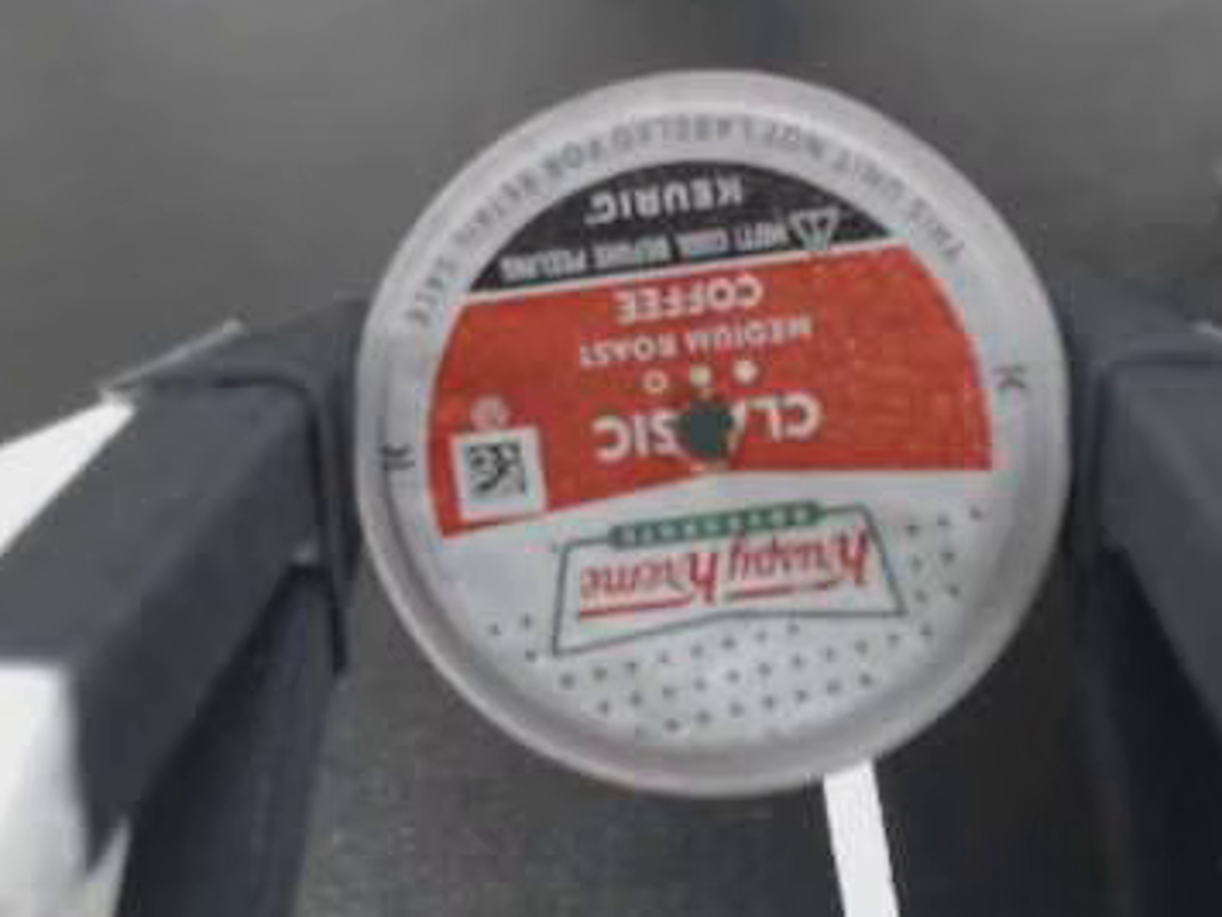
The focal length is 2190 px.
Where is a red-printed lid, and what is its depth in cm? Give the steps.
Pixel: (715, 461)
Endpoints: (712, 73), (712, 791)
Apparent size = 791 - 73 = 718 px
Actual size ≈ 3.8 cm
Depth = focal length * actual size / apparent size = 2190 * 3.8 / 718 = 11.6 cm
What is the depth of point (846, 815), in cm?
37.9
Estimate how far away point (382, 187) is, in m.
0.52
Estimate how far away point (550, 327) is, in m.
0.12
